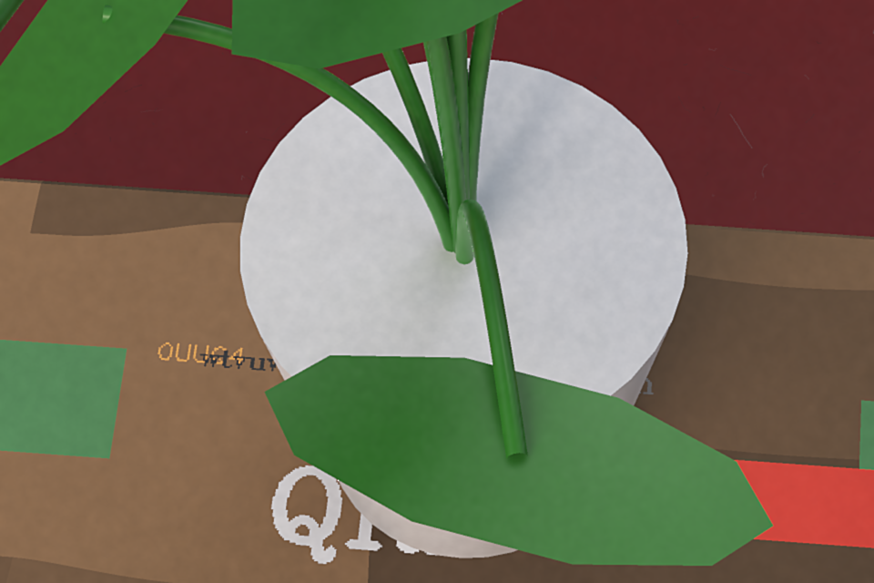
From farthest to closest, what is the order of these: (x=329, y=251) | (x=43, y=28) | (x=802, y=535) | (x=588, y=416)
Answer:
(x=802, y=535)
(x=329, y=251)
(x=43, y=28)
(x=588, y=416)

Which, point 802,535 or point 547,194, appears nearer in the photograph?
point 547,194

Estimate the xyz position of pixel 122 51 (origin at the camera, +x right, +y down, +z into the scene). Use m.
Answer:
(-0.060, -0.046, 0.630)

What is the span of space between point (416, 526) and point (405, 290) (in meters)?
0.07

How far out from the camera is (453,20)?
21.59 inches

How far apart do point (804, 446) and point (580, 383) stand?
10.6 cm

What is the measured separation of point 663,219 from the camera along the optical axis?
0.70 metres

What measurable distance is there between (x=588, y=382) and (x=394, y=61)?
7.9 cm

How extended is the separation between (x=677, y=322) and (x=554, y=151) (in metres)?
0.09

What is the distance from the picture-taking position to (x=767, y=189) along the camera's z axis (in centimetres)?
178.3

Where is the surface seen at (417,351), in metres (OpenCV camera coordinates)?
(-0.004, 0.013, 0.690)

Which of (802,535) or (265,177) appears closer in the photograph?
(265,177)

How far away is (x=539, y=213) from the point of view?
706mm

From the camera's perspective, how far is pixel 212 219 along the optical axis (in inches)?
31.81

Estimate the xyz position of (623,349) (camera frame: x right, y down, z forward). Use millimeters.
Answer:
(39, 12, 689)

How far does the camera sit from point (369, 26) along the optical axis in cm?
54.8

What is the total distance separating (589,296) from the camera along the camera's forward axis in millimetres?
696

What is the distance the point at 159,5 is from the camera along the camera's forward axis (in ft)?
2.05

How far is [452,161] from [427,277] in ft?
0.14

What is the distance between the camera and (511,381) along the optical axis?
591 millimetres

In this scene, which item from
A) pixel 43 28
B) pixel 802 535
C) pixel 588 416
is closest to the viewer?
pixel 588 416

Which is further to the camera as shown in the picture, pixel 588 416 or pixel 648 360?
pixel 648 360

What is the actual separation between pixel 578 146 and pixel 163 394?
132mm
